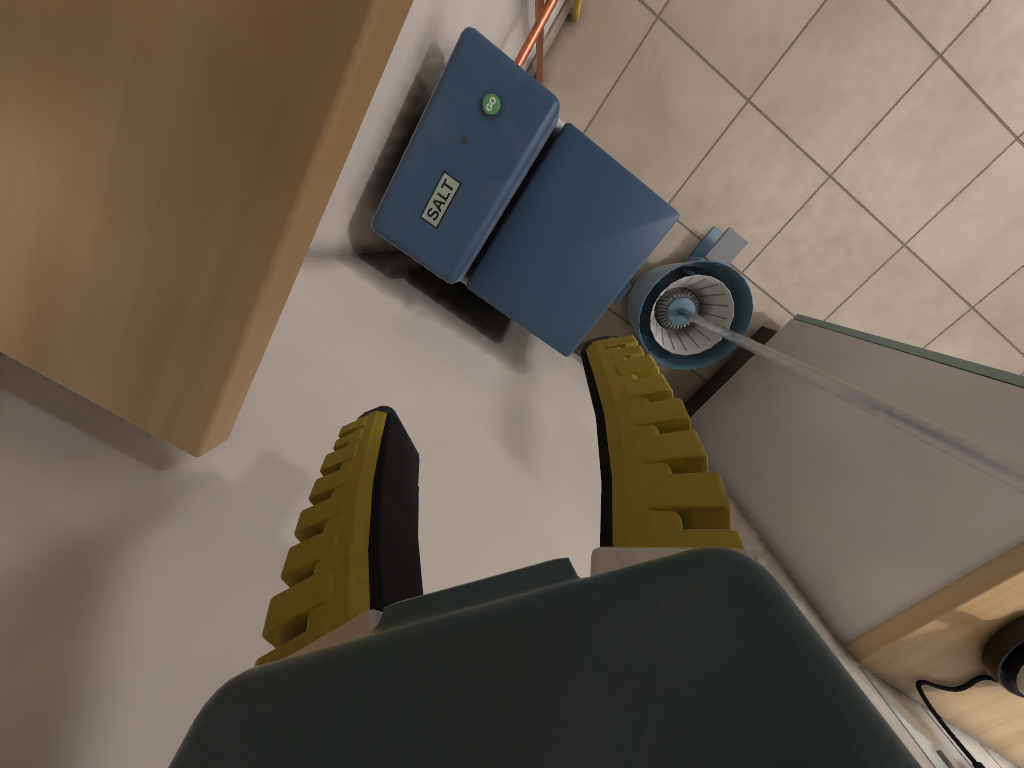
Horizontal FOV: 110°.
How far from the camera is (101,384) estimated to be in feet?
0.54

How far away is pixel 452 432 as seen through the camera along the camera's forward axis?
0.41 meters

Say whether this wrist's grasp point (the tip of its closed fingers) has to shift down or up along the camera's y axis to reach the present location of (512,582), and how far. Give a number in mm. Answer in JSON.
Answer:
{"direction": "down", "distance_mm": 20}

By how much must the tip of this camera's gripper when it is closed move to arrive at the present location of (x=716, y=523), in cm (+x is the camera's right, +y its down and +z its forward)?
(4.2, 1.4, -7.8)

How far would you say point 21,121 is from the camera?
127 millimetres

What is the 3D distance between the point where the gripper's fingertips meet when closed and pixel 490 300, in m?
0.51

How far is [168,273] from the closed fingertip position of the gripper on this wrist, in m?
0.14

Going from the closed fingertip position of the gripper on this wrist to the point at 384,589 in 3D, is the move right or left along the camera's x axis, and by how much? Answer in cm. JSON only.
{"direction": "left", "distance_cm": 1.9}

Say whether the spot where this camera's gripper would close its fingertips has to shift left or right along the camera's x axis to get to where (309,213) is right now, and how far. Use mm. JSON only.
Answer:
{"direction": "left", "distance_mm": 73}

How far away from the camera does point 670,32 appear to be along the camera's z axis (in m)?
0.95

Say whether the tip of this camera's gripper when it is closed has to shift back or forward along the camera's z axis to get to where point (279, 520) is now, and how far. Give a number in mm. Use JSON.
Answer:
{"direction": "forward", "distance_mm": 78}

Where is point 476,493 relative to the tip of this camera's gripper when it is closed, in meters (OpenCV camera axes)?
(-0.028, 0.096, 0.206)

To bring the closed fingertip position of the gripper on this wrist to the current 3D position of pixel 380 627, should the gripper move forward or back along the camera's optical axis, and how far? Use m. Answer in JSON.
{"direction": "back", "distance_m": 0.086}

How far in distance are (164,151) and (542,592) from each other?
0.612ft

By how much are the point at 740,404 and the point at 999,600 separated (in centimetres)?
63.8

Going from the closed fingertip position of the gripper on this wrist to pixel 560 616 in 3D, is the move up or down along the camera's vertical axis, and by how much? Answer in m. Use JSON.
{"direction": "down", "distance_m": 0.018}

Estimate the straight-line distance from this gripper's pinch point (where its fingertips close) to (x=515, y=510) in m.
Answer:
0.25

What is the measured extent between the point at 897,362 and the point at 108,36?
1157mm

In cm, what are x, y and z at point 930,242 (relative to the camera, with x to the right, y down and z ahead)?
(127.0, -42.9, 108.8)

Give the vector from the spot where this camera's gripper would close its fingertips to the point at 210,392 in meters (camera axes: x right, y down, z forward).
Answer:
(-0.130, -0.006, 0.022)
